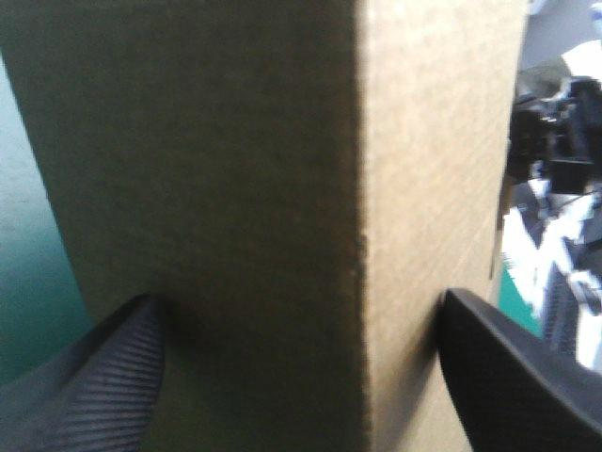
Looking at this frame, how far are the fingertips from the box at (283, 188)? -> 5.1 cm.
